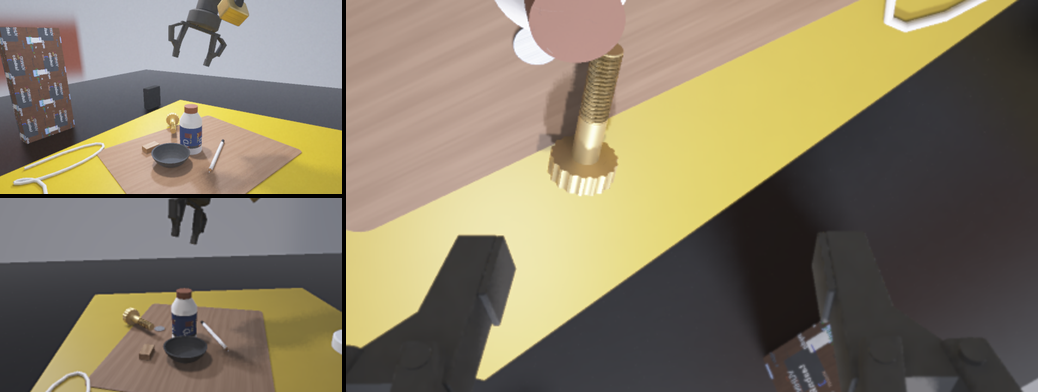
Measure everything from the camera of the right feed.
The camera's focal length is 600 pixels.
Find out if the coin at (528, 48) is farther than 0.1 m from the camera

yes

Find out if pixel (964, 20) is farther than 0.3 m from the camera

yes

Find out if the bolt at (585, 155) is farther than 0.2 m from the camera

yes

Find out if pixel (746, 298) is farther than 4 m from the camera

no

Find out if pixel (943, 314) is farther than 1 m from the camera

yes

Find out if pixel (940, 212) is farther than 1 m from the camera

yes

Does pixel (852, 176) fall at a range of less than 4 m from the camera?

yes

